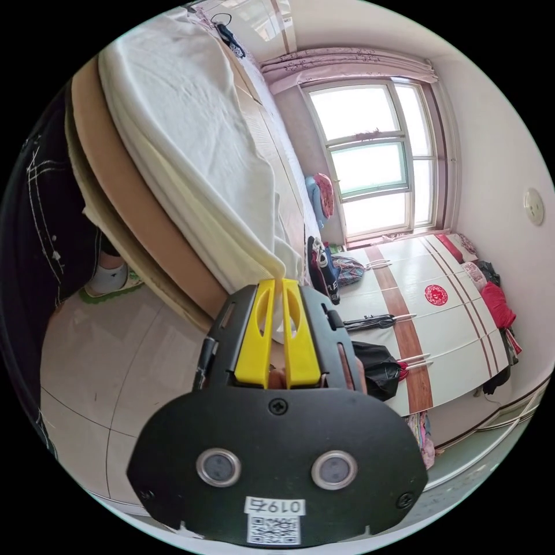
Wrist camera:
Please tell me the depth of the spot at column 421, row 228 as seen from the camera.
The spot at column 421, row 228 sits about 3185 mm away.

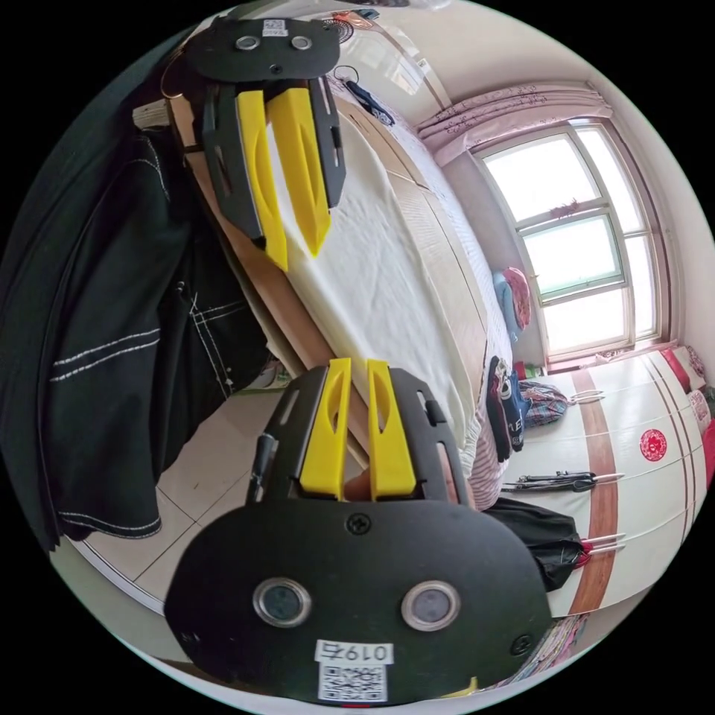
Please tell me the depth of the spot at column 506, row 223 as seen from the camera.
The spot at column 506, row 223 sits about 2120 mm away.

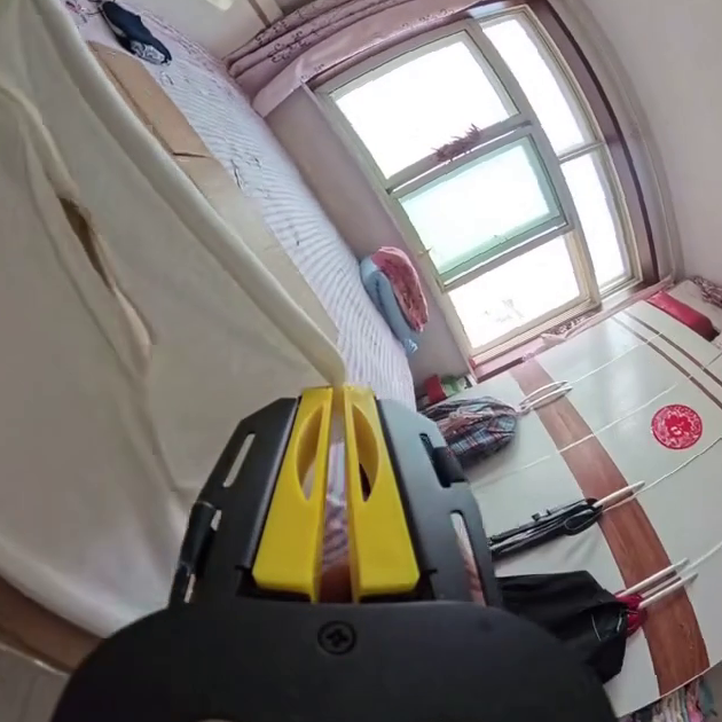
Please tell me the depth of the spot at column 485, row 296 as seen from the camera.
The spot at column 485, row 296 sits about 3786 mm away.

